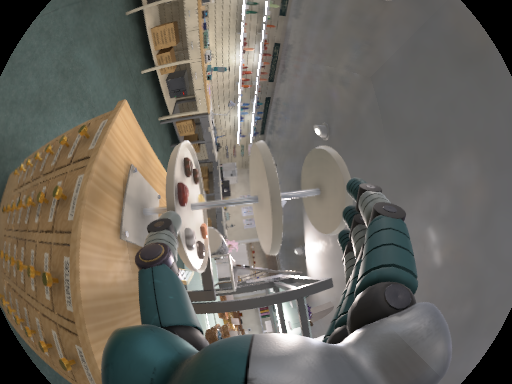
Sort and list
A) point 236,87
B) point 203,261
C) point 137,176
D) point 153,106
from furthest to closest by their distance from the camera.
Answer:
1. point 236,87
2. point 153,106
3. point 203,261
4. point 137,176

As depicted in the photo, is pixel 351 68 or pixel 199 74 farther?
pixel 199 74

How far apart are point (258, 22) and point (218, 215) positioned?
3.889 meters

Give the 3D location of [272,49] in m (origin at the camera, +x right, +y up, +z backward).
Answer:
(0.268, 2.312, -2.053)

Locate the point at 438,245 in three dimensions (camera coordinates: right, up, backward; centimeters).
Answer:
(98.3, -28.8, -49.1)

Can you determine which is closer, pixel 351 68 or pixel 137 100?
pixel 351 68

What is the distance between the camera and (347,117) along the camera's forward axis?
46.76 inches

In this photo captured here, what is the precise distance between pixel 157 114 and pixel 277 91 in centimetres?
214.1

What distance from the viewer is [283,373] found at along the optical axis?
19 mm

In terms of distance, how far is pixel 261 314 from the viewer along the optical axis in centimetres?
329.6

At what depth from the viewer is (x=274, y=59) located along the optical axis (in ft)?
7.302

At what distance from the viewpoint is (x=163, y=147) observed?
2.539 meters

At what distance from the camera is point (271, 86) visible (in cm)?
275.4

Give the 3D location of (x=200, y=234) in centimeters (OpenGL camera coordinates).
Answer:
(-13.8, -10.6, -39.6)

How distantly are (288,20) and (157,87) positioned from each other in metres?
2.344

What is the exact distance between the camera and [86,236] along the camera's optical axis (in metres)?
0.142

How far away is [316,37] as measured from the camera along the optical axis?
1.197 meters

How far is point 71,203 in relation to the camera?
0.493ft

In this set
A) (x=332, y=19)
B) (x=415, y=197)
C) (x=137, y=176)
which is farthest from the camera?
(x=332, y=19)

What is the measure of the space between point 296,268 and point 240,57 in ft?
12.291

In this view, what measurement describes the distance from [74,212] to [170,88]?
2768 millimetres

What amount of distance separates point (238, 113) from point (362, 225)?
3473mm

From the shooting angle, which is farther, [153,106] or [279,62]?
[279,62]
